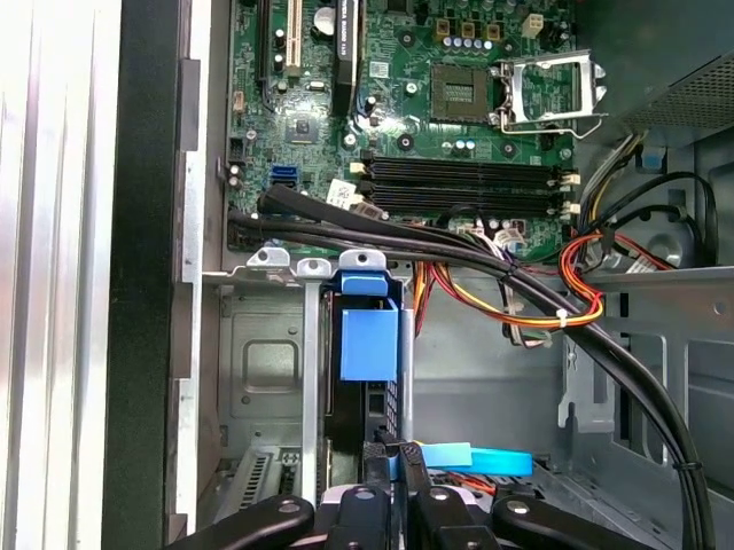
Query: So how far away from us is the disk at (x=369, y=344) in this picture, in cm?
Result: 16.7 centimetres.
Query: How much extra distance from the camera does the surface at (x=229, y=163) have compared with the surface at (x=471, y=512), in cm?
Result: Something like 18.4 centimetres.
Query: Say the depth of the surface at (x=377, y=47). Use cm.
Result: Roughly 31.6 centimetres.
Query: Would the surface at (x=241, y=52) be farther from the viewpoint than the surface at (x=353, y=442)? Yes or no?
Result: Yes.
